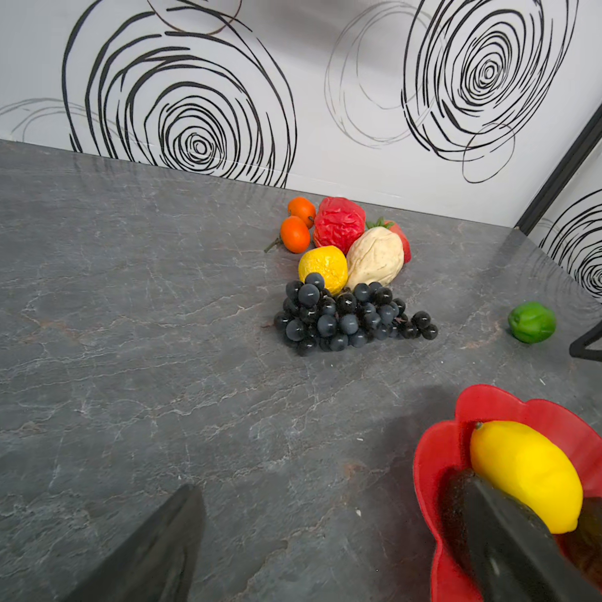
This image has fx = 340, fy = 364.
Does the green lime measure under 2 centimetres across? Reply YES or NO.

NO

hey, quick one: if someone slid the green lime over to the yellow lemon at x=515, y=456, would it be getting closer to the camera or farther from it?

Closer

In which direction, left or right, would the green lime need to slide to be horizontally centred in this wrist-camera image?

Left

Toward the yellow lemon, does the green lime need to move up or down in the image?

Down

